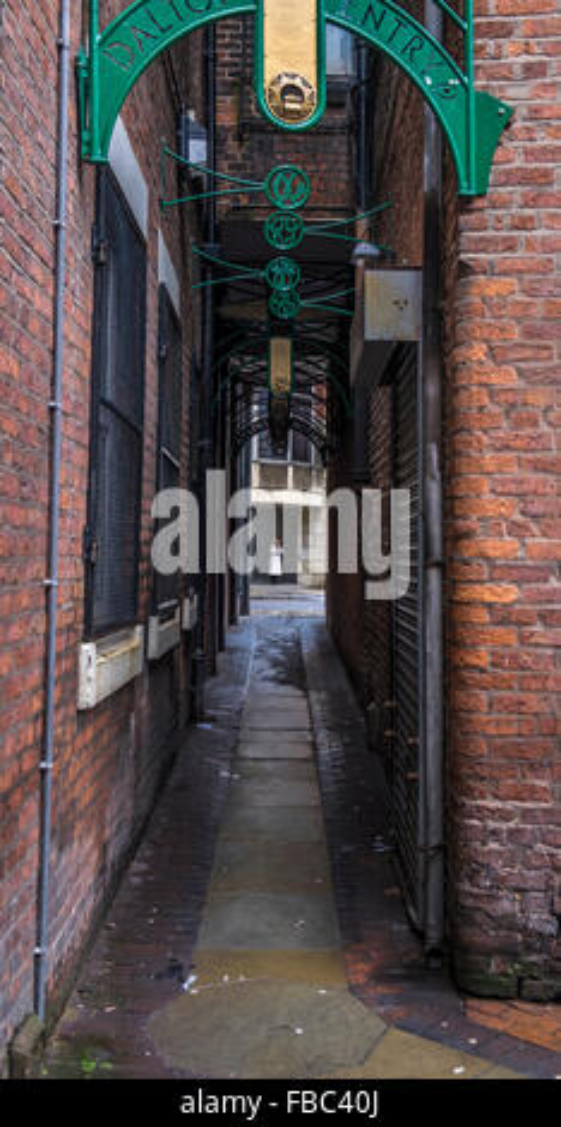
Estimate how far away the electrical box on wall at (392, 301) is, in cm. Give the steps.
Opposite edges: (393, 269), (393, 343)
Real size ≈ 35.2 cm
Apparent size = 343 − 269 = 74 px
Focal length ≈ 820 px
Distance = focal length × real size ÷ apparent size = 820 × 35.2 ÷ 74 = 390.1 cm
